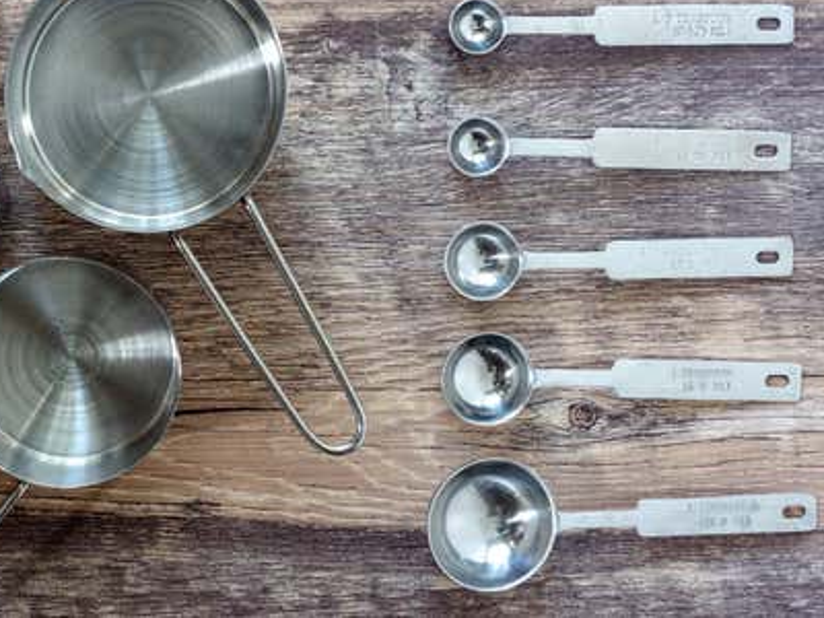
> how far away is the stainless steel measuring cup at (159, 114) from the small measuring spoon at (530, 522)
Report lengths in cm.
Roughly 19 cm.
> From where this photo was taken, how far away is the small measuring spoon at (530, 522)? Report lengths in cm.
Roughly 50 cm.
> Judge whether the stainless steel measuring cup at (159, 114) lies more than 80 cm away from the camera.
No.
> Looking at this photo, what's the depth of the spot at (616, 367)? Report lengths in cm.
Roughly 50 cm.
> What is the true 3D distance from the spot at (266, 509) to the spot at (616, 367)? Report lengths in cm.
Roughly 13 cm.
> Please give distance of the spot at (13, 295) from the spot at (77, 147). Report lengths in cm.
Roughly 5 cm.
